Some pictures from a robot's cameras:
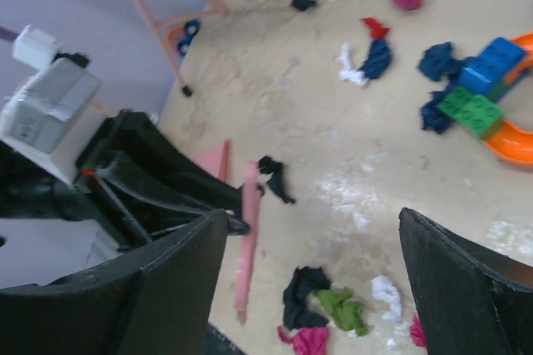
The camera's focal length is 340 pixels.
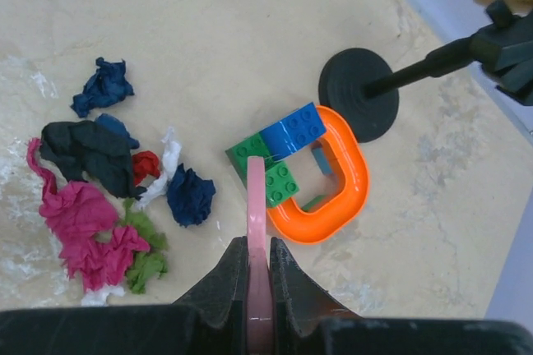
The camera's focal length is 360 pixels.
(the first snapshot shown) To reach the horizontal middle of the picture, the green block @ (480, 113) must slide left.
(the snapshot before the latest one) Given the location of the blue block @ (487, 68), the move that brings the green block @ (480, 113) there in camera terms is 10 millimetres right, 47 millimetres up and 5 millimetres forward.
